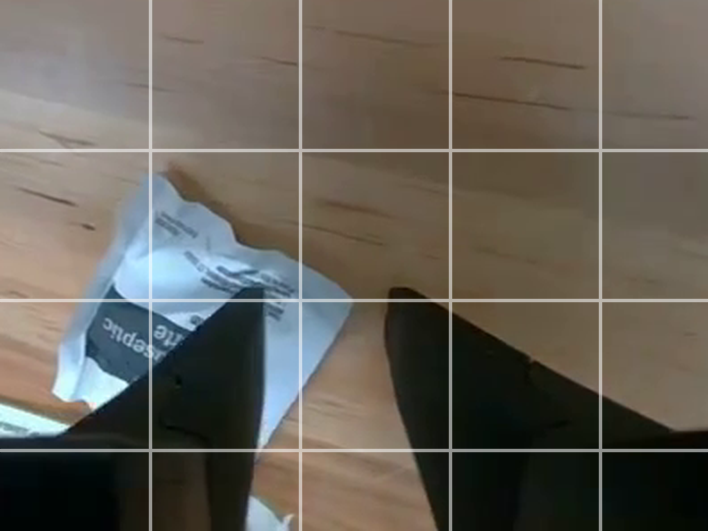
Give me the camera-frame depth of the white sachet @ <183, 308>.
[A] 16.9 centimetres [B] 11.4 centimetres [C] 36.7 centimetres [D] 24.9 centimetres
[B]
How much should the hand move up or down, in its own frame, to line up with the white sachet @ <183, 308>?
Down 0.3 centimetres.
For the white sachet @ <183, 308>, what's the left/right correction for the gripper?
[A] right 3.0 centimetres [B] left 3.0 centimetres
[B]
